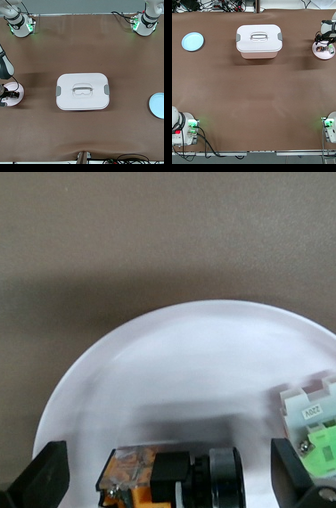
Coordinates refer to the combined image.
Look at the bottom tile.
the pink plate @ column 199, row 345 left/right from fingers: Right 15 millimetres
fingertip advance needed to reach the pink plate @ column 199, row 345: 12 millimetres
